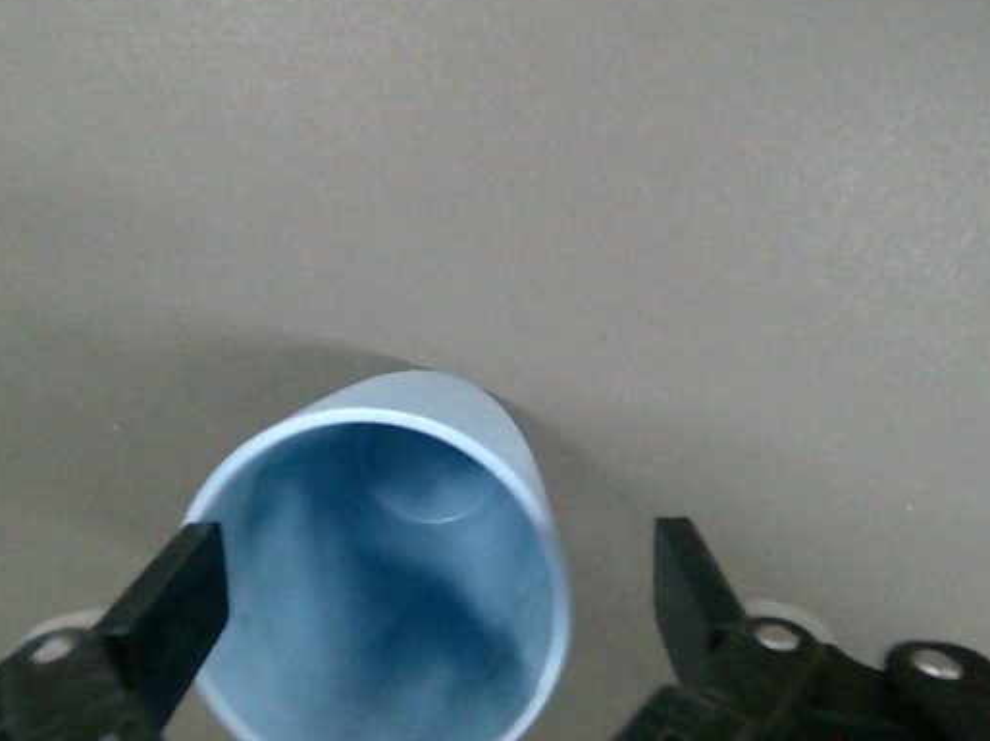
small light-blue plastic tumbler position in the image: (x=384, y=578)
